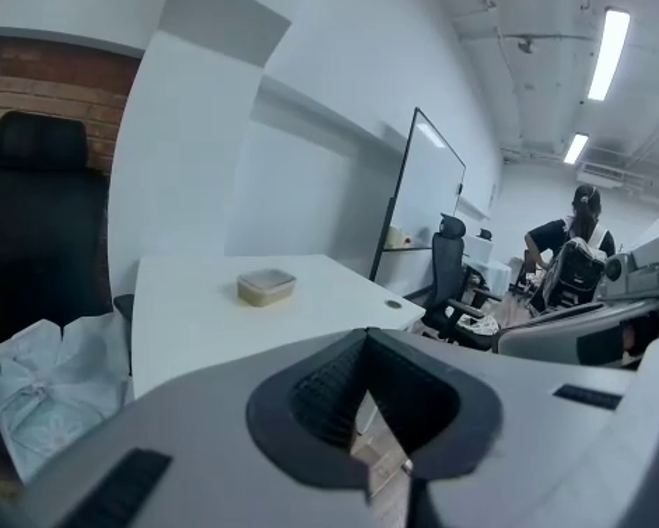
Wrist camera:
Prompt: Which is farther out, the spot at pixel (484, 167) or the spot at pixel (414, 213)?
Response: the spot at pixel (484, 167)

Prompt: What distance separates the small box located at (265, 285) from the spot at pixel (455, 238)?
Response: 1.44 meters

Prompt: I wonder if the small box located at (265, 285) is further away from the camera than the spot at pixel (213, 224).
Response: no

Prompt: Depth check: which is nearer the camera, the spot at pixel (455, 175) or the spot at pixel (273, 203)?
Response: the spot at pixel (273, 203)

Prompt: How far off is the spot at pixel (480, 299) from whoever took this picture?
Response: 1.53 meters

